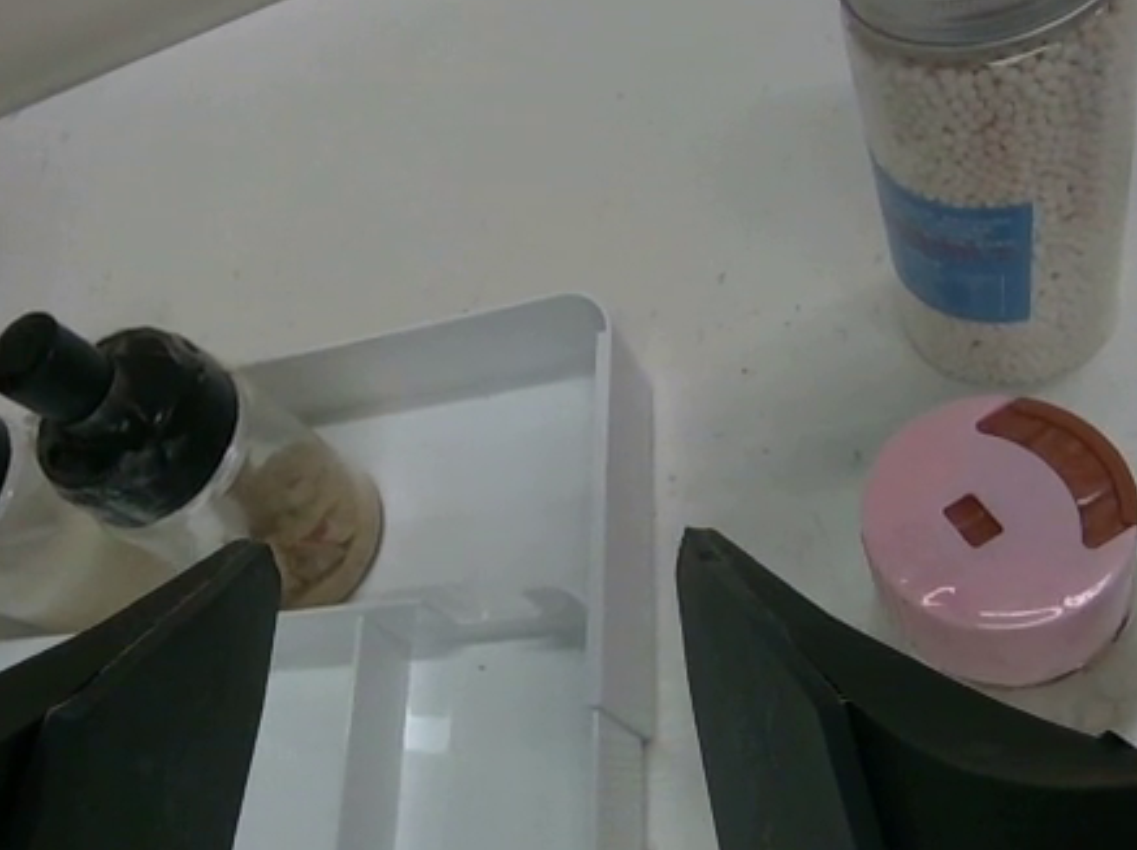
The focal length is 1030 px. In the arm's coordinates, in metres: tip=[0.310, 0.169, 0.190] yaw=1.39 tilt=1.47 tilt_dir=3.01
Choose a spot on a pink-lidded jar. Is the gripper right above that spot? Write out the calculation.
Pink-lidded jar: pixel (1000, 500)
Spot straight below the gripper: (764, 800)
Gap right in the picture ≈ 0.073 m
Gap up in the picture ≈ 0.022 m
Picture right, in the arm's axes = (cos(yaw), sin(yaw)) = (cos(1.39), sin(1.39)) = (0.180, 0.984)
Picture up, in the arm's axes = (-sin(yaw), cos(yaw)) = (-0.984, 0.180)
Move = gap right × picture right + gap up × picture up = 0.073 × (0.180, 0.984) + 0.022 × (-0.984, 0.180) = (-0.009, 0.076) m
Target = tip + move = (0.310, 0.169) + (-0.009, 0.076) = (0.301, 0.245) m
Length of the move = √((-0.009)² + 0.076²) = 0.077 m
Lined up (within 0.02 m)? 0.077 ≥ 0.02, so no
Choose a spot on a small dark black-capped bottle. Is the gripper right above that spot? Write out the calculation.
Small dark black-capped bottle: pixel (160, 440)
Spot straight below the gripper: (764, 800)
Gap right in the picture ≈ -0.129 m
Gap up in the picture ≈ 0.089 m
Picture right, in the arm's axes = (cos(yaw), sin(yaw)) = (cos(1.39), sin(1.39)) = (0.180, 0.984)
Picture up, in the arm's axes = (-sin(yaw), cos(yaw)) = (-0.984, 0.180)
Move = gap right × picture right + gap up × picture up = -0.129 × (0.180, 0.984) + 0.089 × (-0.984, 0.180) = (-0.111, -0.111) m
Target = tip + move = (0.310, 0.169) + (-0.111, -0.111) = (0.199, 0.058) m
Length of the move = √((-0.111)² + (-0.111)²) = 0.157 m
Lined up (within 0.02 m)? 0.157 ≥ 0.02, so no
